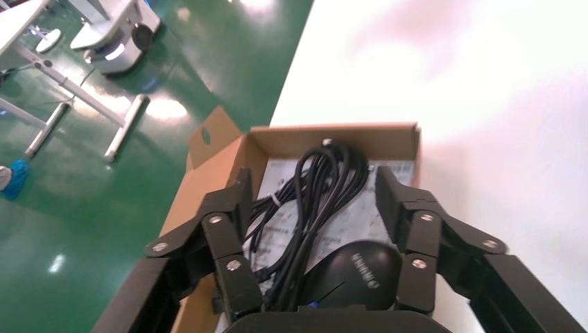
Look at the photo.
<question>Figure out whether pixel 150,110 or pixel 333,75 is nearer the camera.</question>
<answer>Pixel 333,75.</answer>
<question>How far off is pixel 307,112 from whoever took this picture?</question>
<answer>38.2cm.</answer>
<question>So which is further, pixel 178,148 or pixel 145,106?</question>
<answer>Pixel 145,106.</answer>
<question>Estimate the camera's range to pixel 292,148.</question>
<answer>34.1cm.</answer>
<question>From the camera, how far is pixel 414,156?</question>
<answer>28.4cm.</answer>
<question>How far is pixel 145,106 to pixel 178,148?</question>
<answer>52.5cm.</answer>
